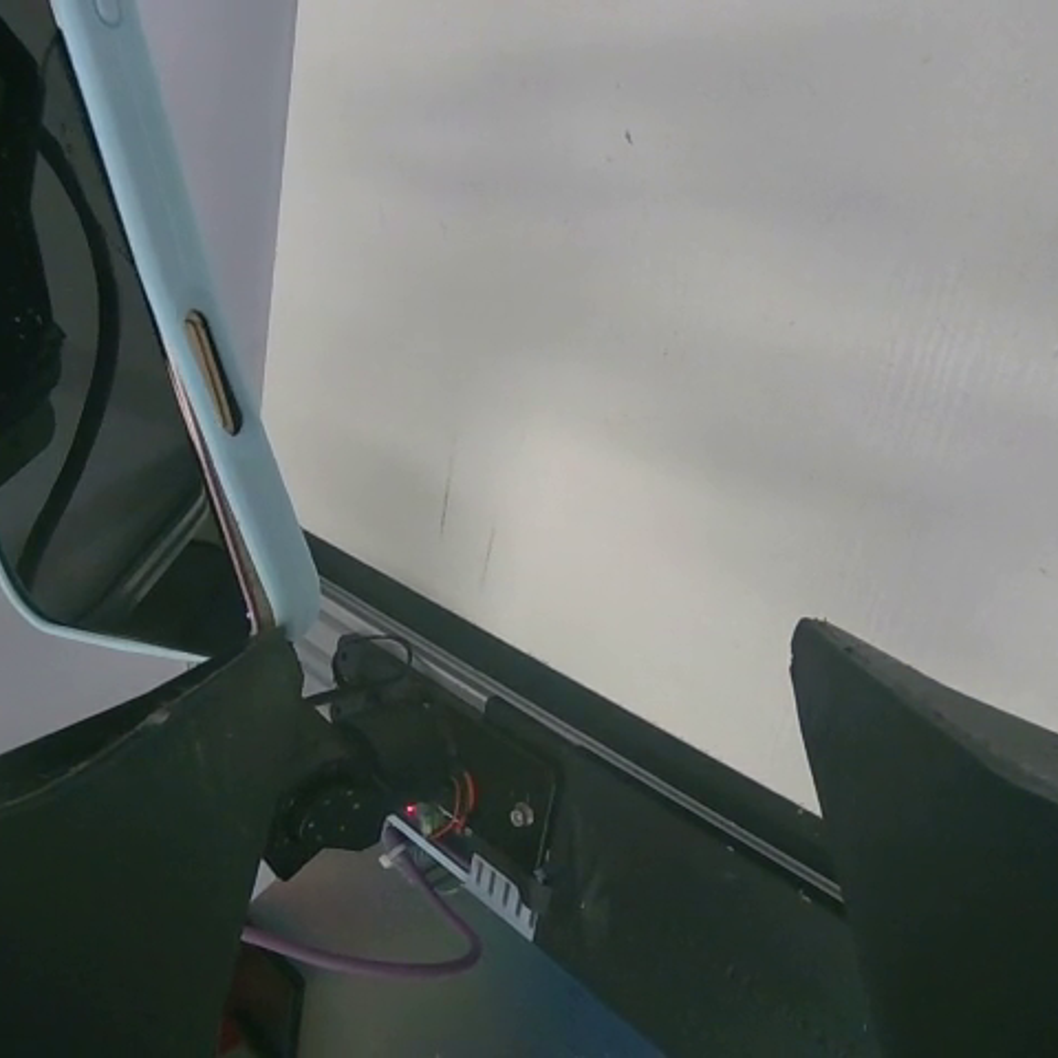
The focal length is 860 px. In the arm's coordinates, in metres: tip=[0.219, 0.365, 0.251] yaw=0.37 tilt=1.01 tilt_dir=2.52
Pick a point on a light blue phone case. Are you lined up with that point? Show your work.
Light blue phone case: at (139, 142)
Where the gripper would land if lowered vertically: (956, 541)
Error right in the image: about -0.025 m
Error up in the image: about 0.075 m
Image right, in the arm's axes = (cos(yaw), sin(yaw)) = (cos(0.37), sin(0.37)) = (0.932, 0.362)
Image up, in the arm's axes = (-sin(yaw), cos(yaw)) = (-0.362, 0.932)
Move = error right * image right + error up * image up = -0.025 * (0.932, 0.362) + 0.075 * (-0.362, 0.932) = (-0.050, 0.061) m
New position = tip + move = (0.219, 0.365) + (-0.050, 0.061) = (0.169, 0.426) m
Distance to move = sqrt((-0.050)^2 + 0.061^2) = 0.079 m
Lined up (within 0.02 m)? 0.079 >= 0.02, so no
